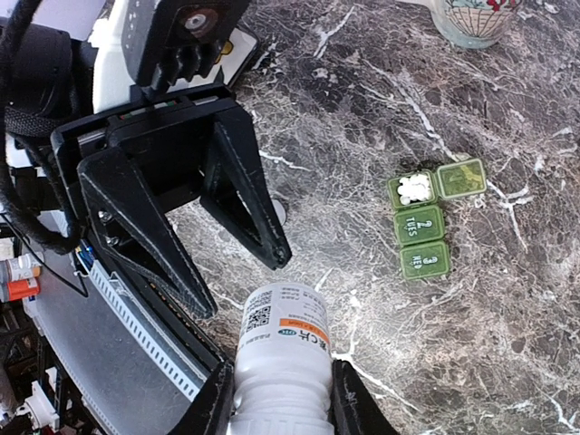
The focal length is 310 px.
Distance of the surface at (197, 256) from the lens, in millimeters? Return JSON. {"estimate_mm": 365}
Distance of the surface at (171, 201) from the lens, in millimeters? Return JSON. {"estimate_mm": 170}
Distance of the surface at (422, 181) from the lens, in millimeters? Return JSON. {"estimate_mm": 244}
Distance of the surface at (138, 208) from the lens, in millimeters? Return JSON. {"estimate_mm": 111}
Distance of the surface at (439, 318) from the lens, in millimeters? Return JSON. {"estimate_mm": 254}
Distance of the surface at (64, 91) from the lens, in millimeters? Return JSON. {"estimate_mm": 143}
